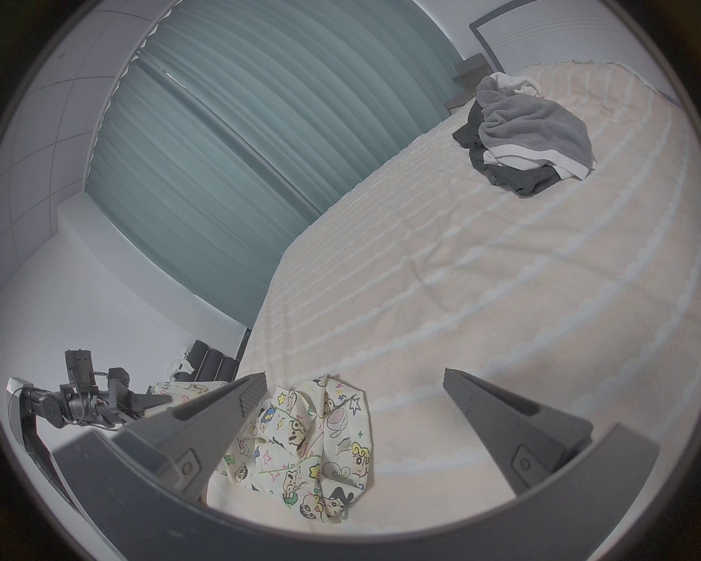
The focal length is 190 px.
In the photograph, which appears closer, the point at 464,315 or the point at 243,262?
the point at 464,315

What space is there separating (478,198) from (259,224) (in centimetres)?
155.3

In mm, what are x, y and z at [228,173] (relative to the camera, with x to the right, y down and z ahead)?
(-930, -816, 1167)

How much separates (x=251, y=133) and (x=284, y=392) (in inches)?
60.47

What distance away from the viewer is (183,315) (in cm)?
155.5

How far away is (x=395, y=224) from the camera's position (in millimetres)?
466

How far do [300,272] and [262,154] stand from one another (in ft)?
3.375

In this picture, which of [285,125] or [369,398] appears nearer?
[369,398]

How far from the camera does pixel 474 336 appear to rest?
18.7 centimetres

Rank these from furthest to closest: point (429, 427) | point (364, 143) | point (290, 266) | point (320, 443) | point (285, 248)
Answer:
point (285, 248)
point (364, 143)
point (290, 266)
point (320, 443)
point (429, 427)

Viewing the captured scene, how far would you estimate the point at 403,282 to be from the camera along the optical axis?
1.063 feet

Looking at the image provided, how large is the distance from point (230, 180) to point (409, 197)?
1.404 m

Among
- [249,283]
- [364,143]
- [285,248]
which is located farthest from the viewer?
[249,283]

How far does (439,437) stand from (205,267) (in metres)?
2.158

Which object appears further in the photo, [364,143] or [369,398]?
[364,143]

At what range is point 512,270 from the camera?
7.60 inches

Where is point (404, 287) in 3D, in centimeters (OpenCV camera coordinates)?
(9.2, 1.1, 31.5)

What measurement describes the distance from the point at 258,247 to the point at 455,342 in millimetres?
1709

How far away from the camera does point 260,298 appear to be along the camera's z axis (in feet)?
6.334

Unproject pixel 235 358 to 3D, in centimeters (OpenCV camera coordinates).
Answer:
(-129.2, 87.5, 183.4)

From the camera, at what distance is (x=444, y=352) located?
0.203 meters

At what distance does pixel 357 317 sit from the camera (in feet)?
1.154

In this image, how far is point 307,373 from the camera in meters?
0.345
